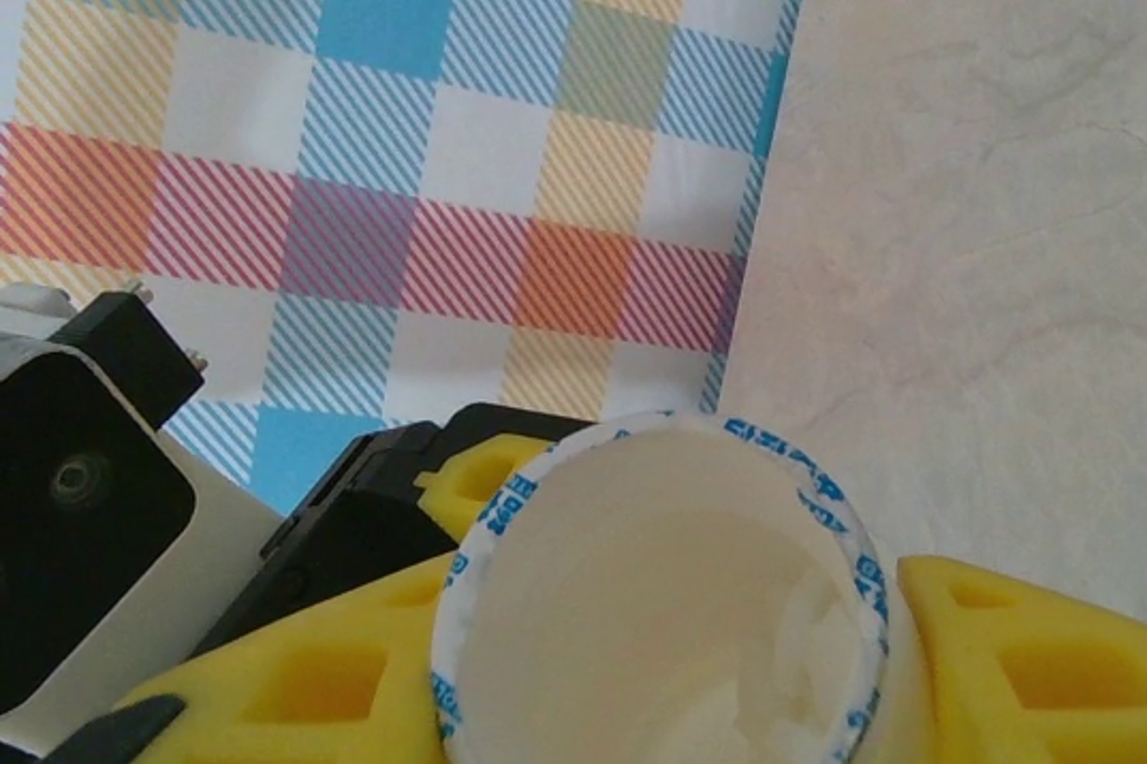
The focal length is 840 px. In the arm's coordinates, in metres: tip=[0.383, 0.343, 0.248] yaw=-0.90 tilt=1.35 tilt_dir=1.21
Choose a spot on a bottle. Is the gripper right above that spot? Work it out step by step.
Bottle: at (665, 624)
Spot straight below the gripper: right of the picture
Error right in the picture ≈ 0.012 m (measured in the arm's xy plane; from this camera angle, the point appears left of the landing spot)
Error up in the picture ≈ -0.004 m
Picture right, in the arm's axes = (cos(yaw), sin(yaw)) = (cos(-0.90), sin(-0.90)) = (0.622, -0.783)
Picture up, in the arm's axes = (-sin(yaw), cos(yaw)) = (0.783, 0.622)
Move = error right × picture right + error up × picture up = 0.012 × (0.622, -0.783) + (-0.004) × (0.783, 0.622) = (0.004, -0.012) m
Target = tip + move = (0.383, 0.343) + (0.004, -0.012) = (0.387, 0.331) m
Length of the move = √(0.004² + (-0.012)²) = 0.013 m
Lined up (within 0.02 m)? 0.013 < 0.02, so yes
